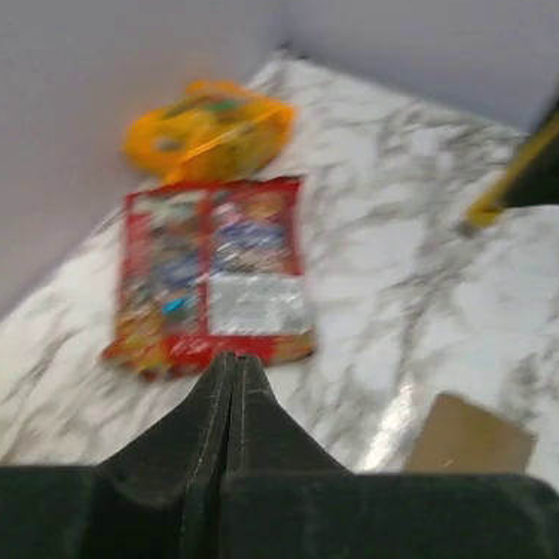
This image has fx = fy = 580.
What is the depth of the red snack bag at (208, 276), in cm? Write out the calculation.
Physical span ≈ 19.2 cm
Opposite edges: (119, 284), (300, 269)
Span in pixels = √((300 - 119)² + (284 - 269)²) = 182 px
Distance = focal length × physical span / span in pixels = 580 × 19.2 / 182 = 61.2 cm
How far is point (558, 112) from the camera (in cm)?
30.1
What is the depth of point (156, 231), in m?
0.63
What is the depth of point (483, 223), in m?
0.39
